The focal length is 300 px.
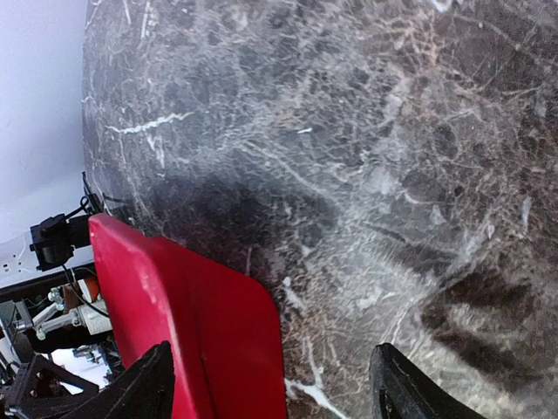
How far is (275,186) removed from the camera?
5.72 inches

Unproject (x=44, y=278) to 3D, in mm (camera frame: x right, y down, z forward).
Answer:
(-641, 193, 667)

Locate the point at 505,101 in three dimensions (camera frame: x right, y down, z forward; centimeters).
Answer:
(6.9, -3.2, 6.5)

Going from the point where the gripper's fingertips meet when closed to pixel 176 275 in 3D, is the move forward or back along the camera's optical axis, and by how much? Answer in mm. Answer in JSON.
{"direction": "forward", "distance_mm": 30}

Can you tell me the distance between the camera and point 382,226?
0.106 meters

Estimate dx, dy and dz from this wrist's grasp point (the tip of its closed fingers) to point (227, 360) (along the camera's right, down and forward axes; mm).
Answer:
(-23, 25, 46)

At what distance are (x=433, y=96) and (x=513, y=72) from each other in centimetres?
2.8

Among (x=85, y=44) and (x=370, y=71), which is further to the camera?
(x=85, y=44)

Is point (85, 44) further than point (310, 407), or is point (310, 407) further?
point (85, 44)

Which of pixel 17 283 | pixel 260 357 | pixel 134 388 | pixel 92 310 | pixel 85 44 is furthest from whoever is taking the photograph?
pixel 92 310

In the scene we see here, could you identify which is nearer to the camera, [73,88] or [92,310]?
[73,88]

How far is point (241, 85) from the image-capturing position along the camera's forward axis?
0.147m

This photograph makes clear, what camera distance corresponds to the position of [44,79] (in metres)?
0.488

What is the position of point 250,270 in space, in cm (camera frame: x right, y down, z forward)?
(-1.2, 3.6, 17.5)

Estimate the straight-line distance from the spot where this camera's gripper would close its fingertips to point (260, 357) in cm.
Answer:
7.1

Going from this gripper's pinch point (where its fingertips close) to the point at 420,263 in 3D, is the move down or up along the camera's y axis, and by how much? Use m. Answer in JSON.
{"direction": "up", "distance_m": 0.033}

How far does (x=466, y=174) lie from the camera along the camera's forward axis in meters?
0.079

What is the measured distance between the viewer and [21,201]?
1.820ft

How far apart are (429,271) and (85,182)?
754 millimetres

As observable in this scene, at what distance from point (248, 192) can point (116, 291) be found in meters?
0.130

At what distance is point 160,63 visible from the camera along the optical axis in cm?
21.3

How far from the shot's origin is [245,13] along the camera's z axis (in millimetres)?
134

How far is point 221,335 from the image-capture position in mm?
138

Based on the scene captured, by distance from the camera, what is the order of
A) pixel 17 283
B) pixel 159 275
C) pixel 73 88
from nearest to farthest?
pixel 159 275 < pixel 73 88 < pixel 17 283

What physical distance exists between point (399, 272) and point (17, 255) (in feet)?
1.867

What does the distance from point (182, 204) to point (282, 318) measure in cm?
11.9

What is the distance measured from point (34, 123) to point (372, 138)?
0.726m
